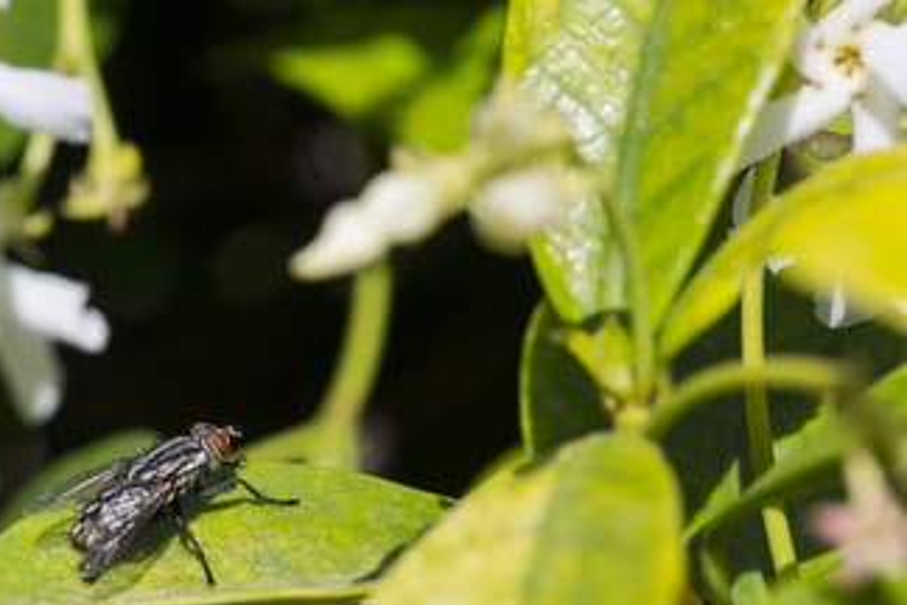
- At what distance from the camera does the green leaf seen at (174,575) appear (cm)? No need to be exact.
- 22 centimeters
